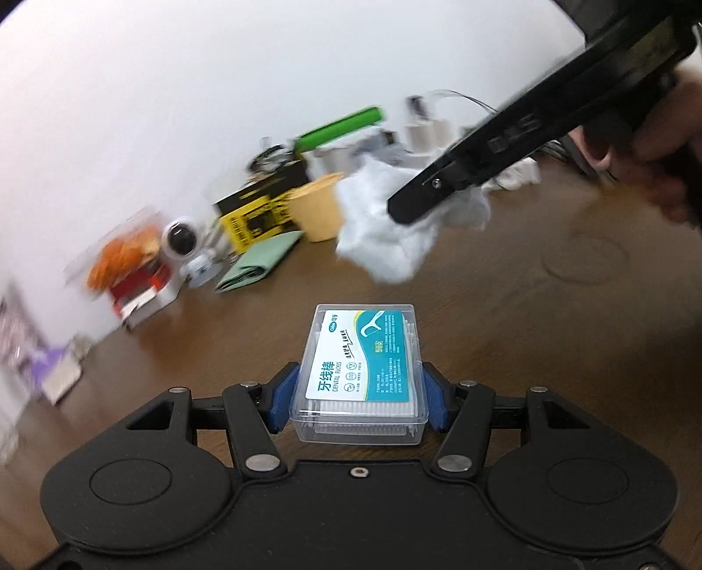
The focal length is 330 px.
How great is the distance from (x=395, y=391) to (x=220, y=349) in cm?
25.0

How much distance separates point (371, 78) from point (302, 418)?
0.759 metres

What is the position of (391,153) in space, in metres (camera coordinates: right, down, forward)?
(0.070, -0.290, 0.655)

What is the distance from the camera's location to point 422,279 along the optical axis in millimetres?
285

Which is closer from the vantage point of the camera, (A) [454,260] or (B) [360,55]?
(A) [454,260]

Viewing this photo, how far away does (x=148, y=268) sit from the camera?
521mm

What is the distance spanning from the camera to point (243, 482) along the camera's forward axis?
54 millimetres

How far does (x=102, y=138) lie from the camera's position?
47.9 cm

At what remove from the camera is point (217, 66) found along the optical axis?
20.66 inches

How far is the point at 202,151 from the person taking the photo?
0.583 metres

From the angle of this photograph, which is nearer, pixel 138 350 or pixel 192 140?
pixel 138 350

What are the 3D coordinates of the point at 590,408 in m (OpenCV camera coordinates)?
(0.114, 0.058, 0.124)

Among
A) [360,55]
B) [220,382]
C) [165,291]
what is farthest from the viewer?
[360,55]

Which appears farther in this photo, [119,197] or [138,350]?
[119,197]

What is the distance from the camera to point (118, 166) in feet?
1.699

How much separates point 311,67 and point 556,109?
0.680 metres

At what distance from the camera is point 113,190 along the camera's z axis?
1.733 ft

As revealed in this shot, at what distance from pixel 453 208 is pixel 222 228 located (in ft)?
1.796

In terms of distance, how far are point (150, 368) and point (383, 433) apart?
0.356 metres

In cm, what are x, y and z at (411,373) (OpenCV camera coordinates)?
(2.3, 3.5, 13.5)

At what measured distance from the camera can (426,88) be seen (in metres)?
0.704

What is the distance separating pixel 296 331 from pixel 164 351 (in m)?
0.220

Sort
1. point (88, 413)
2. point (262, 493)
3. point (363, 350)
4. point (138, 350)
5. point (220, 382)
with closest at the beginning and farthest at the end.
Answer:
point (262, 493)
point (363, 350)
point (220, 382)
point (88, 413)
point (138, 350)
